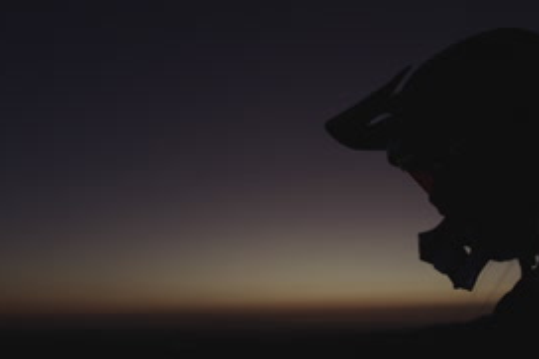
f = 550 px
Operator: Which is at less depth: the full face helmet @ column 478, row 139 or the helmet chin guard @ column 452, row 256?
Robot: The full face helmet is closer.
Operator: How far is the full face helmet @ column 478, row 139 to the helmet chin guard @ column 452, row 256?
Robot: It's about 6.9 inches.
